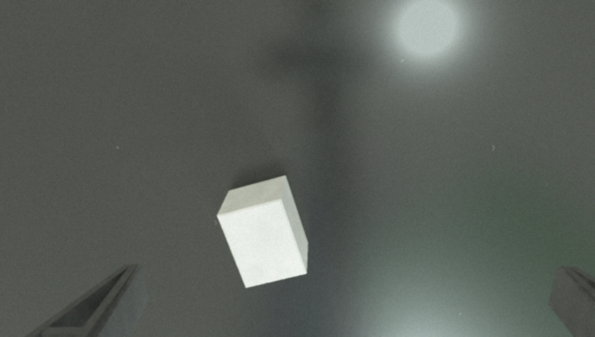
From the block at (264,232), how far is the surface at (1,229)? A rough figure will do.
Answer:
Around 9 inches.
From the surface at (486,149), how far is the surface at (318,89)? A rough figure will do.
Answer:
Around 5 inches.
From the surface at (500,122), how far is the surface at (34,17)? A rough figure will do.
Answer:
Around 13 inches.
From the surface at (382,203), how far is the surface at (383,10)? A rough figure will do.
Answer:
Around 5 inches.
what depth is the surface at (318,89) at
A rough figure will do.
Answer:
Around 12 inches.
I want the one farther from the camera, the surface at (1,229) or the block at (264,232).
Answer:
The surface at (1,229).
Is the surface at (34,17) less than 20 inches out from the lens? Reply YES or NO.
Answer:
YES.
